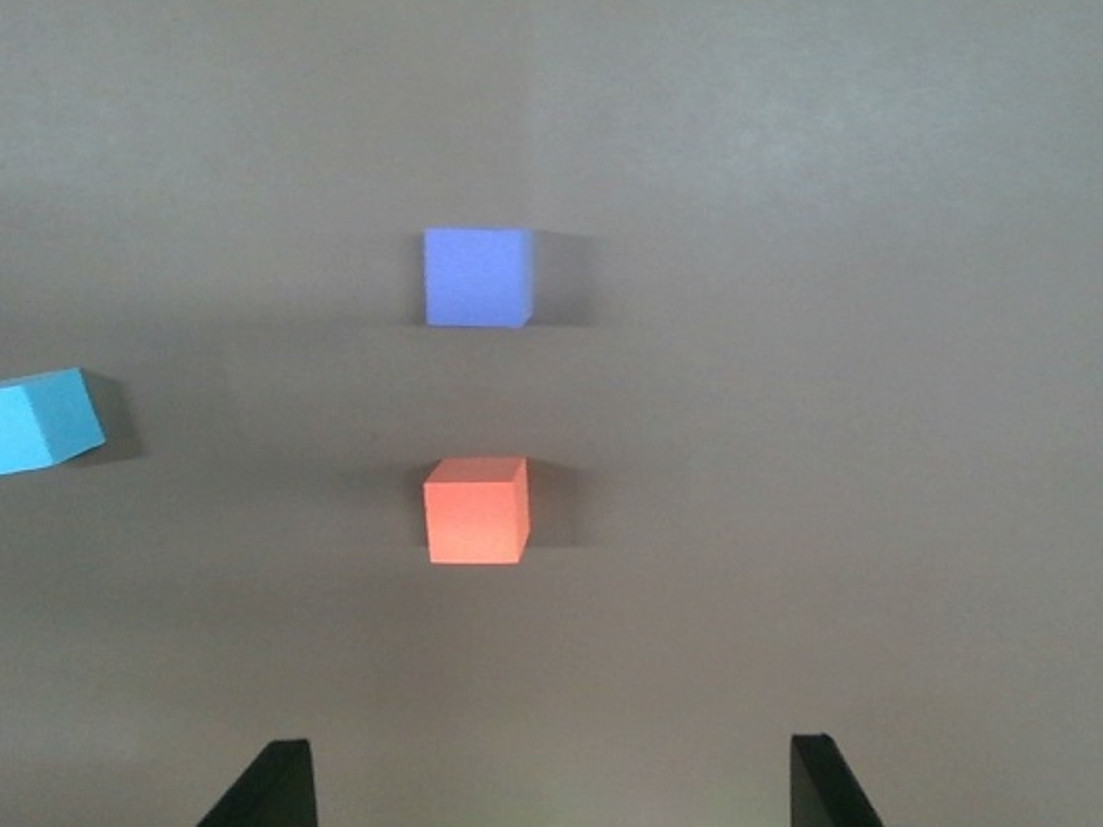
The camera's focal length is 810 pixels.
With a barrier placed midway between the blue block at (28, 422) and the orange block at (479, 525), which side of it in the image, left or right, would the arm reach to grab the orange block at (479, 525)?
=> right
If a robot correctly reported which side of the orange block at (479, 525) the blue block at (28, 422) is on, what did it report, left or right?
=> left
